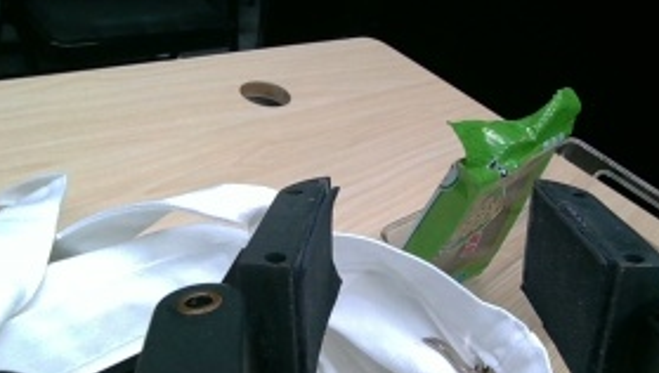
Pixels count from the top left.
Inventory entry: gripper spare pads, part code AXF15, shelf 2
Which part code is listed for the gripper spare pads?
The listed part code is AXF15.

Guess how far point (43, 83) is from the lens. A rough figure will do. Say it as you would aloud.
forty-five centimetres

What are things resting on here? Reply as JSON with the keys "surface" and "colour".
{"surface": "table", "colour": "light wood"}

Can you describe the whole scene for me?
Two dark gripper fingers reach in from the bottom of the view, over a white fabric item with a strap. Beyond them, a green packet leans at an angle on a light wood-look table with a round hole in its top. The background is very dark.

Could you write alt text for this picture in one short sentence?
A robot gripper above a white fabric bag, with a green packet on a wooden table.

